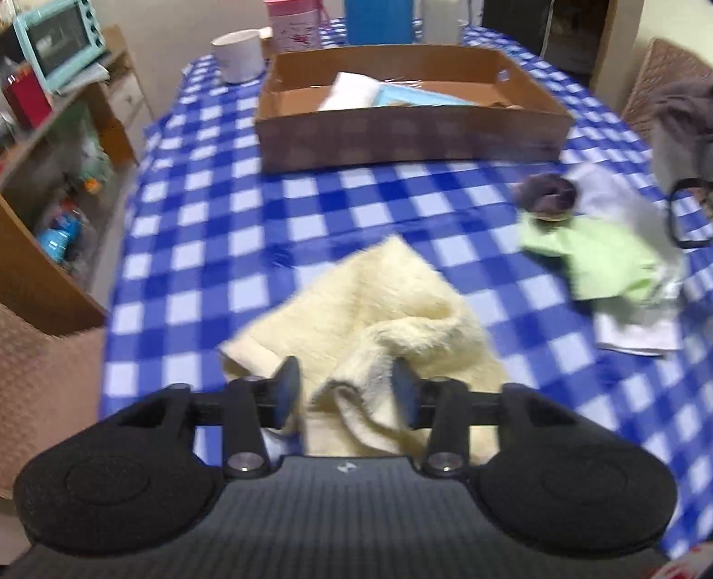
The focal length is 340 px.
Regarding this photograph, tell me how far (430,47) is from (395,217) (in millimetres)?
315

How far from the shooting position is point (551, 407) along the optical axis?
0.254 ft

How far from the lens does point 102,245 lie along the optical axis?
0.731 m

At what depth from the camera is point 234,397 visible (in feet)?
0.283

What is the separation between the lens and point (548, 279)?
0.247 meters

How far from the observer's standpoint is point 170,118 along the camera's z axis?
0.420 meters

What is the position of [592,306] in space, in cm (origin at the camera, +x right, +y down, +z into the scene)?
(19.3, 1.5, 23.0)

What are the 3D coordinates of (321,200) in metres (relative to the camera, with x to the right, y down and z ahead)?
(-0.032, -0.081, 0.302)

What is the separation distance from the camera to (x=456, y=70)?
0.424m

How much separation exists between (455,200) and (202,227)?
23.7cm

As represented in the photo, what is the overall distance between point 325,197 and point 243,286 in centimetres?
11.4

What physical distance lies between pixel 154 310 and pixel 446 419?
25.1cm

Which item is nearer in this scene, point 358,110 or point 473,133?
point 358,110

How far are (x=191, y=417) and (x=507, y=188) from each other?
32.8cm

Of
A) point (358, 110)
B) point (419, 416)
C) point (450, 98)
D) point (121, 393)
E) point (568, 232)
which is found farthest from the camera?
point (450, 98)

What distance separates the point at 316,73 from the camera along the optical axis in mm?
416

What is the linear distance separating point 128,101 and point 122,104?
0.054 meters

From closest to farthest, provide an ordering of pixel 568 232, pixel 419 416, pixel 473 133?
pixel 419 416
pixel 568 232
pixel 473 133

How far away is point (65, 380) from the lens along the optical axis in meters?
0.529

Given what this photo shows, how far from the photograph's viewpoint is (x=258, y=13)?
884mm

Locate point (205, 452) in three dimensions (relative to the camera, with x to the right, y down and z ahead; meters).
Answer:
(-0.096, 0.106, 0.185)

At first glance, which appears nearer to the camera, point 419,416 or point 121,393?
point 419,416

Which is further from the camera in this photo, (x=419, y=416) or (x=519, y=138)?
(x=519, y=138)
